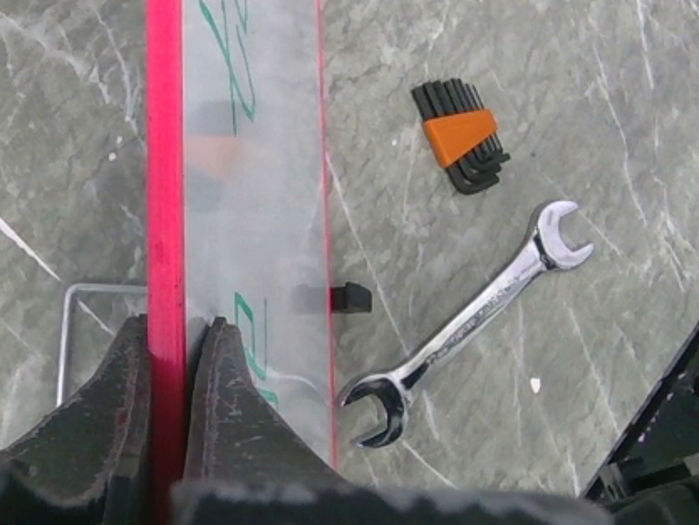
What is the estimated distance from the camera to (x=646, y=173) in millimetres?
565

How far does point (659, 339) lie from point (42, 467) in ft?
1.77

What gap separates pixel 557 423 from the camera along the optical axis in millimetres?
504

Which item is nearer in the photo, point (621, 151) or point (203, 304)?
point (203, 304)

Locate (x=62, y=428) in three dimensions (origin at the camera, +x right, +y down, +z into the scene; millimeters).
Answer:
(-35, 20, 83)

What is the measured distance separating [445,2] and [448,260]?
0.574 ft

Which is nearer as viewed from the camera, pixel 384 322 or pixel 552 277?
pixel 384 322

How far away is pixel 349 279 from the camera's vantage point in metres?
0.45

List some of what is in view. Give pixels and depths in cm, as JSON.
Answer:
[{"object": "wrench", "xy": [470, 326], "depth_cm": 47.9}]

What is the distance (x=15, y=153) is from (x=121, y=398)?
31.6cm

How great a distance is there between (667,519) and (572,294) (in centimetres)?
30.2

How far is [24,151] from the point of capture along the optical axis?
14.36 inches

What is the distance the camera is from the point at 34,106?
0.37 metres

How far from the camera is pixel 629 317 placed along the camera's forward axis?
1.778 feet

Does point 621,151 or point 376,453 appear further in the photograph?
point 621,151

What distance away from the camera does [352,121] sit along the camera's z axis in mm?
459

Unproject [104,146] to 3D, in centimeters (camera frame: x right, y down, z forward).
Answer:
(-13.6, -6.5, 38.6)

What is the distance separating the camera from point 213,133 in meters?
0.16
